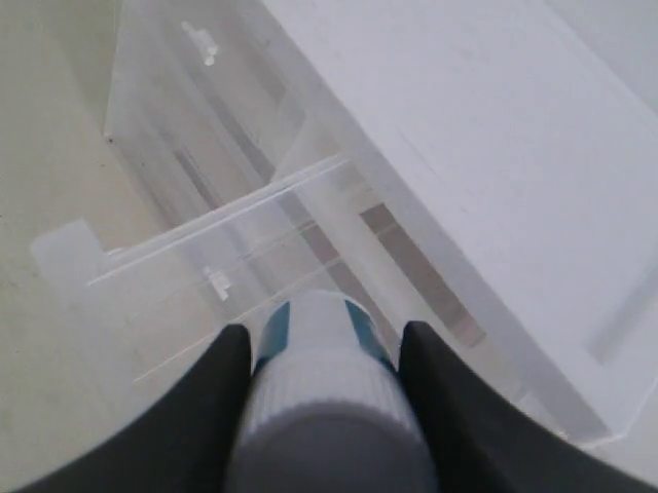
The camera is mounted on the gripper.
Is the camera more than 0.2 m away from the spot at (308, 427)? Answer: no
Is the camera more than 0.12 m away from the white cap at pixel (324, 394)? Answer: no
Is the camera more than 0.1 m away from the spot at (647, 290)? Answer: yes
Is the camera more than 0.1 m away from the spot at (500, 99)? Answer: yes
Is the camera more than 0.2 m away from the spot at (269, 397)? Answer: no
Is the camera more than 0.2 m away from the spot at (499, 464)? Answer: no
